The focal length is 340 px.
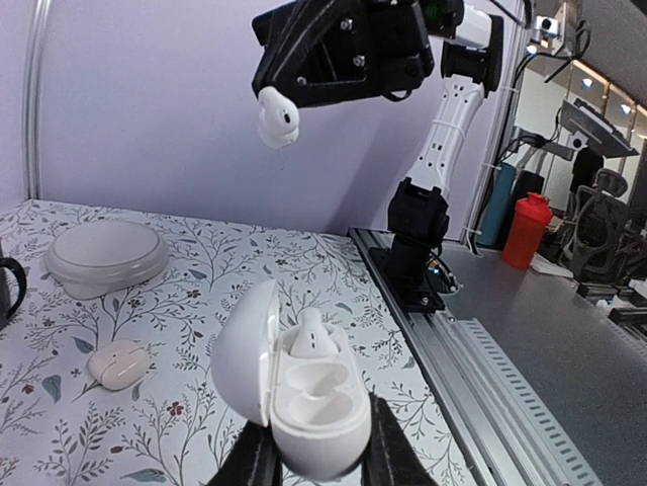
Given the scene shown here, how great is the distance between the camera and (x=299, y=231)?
2.177 ft

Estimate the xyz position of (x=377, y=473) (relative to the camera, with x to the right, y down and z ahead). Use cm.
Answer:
(1.2, 4.9, 6.0)

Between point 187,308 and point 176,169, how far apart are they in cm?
37.0

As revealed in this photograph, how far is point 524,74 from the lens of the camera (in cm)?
61.3

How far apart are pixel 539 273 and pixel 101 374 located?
32.90 inches

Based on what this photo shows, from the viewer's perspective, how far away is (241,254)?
1.722 feet

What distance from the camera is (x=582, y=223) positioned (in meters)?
2.089

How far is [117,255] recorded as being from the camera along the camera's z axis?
39.0 cm

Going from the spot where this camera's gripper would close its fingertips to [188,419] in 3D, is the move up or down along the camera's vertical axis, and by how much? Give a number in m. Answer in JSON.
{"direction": "down", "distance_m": 0.091}

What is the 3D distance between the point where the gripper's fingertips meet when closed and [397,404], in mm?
234

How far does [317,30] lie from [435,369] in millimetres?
348

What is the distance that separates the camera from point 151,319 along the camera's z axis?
1.109 ft

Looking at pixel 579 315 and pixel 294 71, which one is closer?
pixel 294 71

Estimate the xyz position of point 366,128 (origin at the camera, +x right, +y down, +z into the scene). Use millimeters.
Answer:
(91, -219, 658)

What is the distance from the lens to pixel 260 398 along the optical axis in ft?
0.208

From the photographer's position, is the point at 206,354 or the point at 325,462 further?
the point at 206,354

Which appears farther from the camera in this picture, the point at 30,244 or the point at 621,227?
the point at 621,227

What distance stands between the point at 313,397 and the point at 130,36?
72.4cm

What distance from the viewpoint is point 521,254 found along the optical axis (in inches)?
27.40

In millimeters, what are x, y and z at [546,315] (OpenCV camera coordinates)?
(392, 133, 501)

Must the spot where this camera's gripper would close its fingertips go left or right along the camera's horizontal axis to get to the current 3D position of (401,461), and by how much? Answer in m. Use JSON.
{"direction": "right", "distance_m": 0.016}

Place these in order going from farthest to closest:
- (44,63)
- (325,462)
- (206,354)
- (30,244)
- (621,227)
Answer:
(621,227), (44,63), (30,244), (206,354), (325,462)

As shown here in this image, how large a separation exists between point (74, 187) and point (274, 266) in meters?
0.506

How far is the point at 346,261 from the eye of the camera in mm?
575

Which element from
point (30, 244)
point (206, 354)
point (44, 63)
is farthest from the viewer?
point (44, 63)

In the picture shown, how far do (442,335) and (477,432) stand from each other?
35.5 centimetres

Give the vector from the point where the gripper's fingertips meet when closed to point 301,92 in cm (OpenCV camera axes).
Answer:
(-0.9, -11.7, 5.1)
